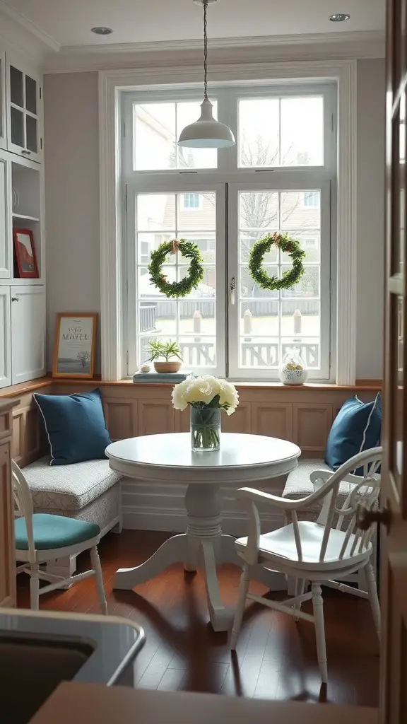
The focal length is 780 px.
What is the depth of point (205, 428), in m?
3.74
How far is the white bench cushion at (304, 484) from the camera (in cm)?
426.8
